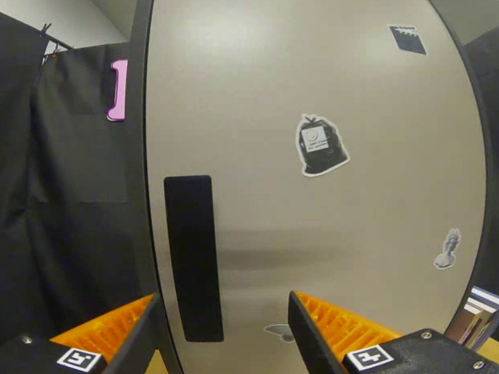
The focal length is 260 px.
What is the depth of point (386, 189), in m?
0.19
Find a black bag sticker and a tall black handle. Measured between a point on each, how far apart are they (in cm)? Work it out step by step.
Black bag sticker: pixel (319, 144), depth ≈ 18.7 cm
Tall black handle: pixel (187, 189), depth ≈ 17.5 cm
Difference across the image ≈ 10.2 cm
Depth difference = 18.7 − 17.5 = 1.2 cm
Distance = √(difference across the image² + depth difference²) = √(10.2² + 1.2²) = 10.3 cm
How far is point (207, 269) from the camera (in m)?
0.18
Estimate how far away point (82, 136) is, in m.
0.91
